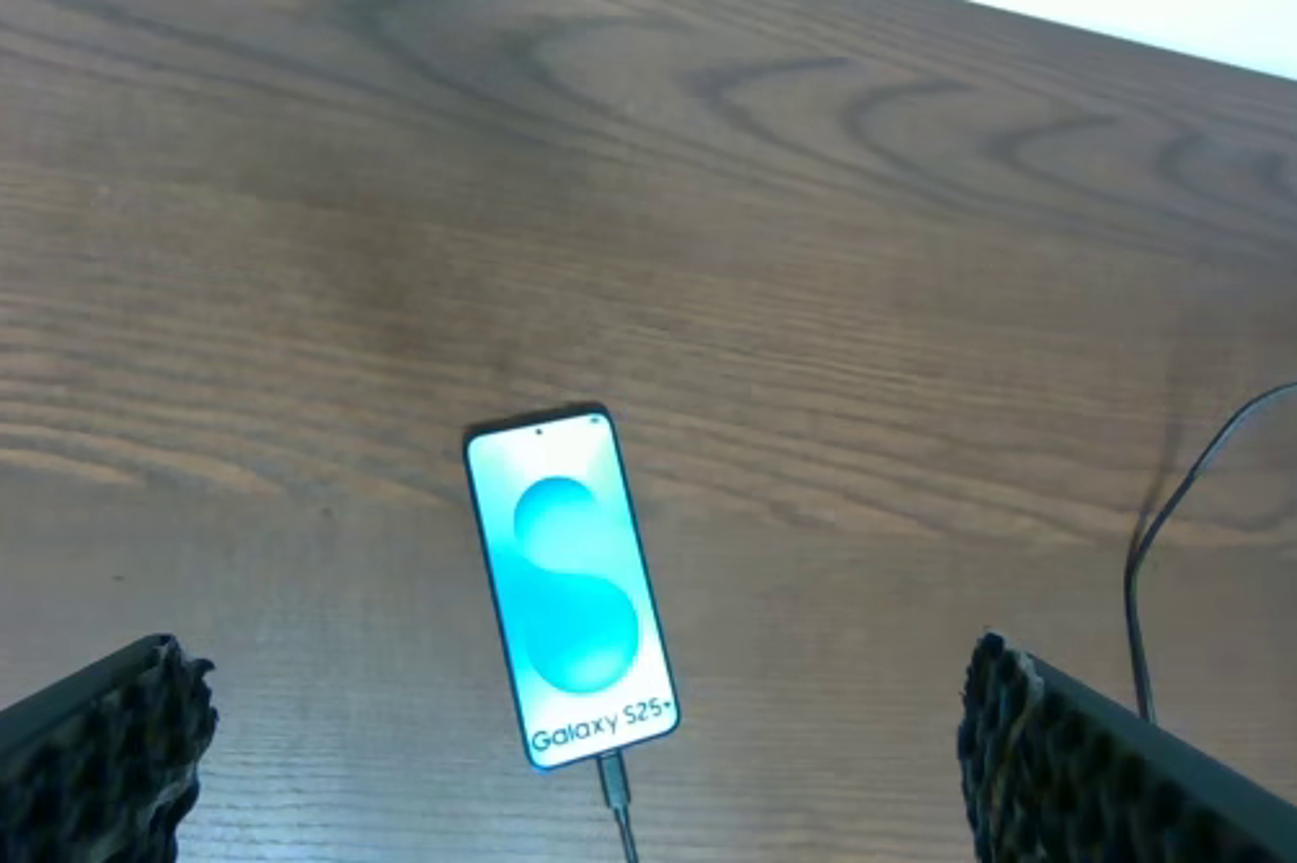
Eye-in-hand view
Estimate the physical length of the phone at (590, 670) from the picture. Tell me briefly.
16.2cm.
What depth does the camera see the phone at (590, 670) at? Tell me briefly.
The depth is 39.0cm.
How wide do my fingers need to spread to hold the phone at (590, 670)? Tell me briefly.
Looks like 7.4cm.
